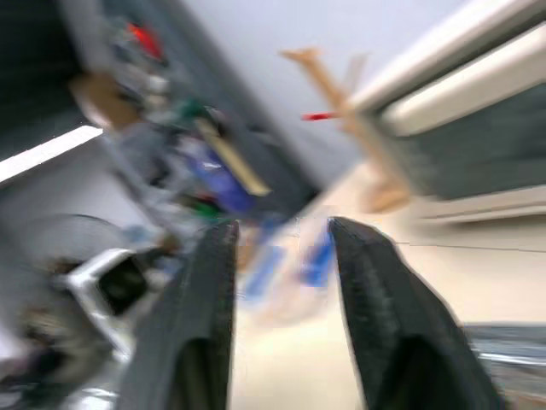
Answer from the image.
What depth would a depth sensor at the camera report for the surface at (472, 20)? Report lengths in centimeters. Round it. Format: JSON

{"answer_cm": 24}

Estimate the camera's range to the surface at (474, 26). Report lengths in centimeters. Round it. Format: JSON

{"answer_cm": 24}

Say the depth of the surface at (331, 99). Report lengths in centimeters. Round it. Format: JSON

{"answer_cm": 56}

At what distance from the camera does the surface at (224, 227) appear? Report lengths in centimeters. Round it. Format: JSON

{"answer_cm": 8}

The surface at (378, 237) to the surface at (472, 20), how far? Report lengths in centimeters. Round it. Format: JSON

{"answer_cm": 25}

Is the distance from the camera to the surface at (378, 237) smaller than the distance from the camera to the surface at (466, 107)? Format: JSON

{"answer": true}

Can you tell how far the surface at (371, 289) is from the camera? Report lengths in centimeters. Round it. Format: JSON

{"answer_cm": 7}

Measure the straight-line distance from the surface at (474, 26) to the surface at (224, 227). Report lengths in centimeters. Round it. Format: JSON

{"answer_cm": 26}

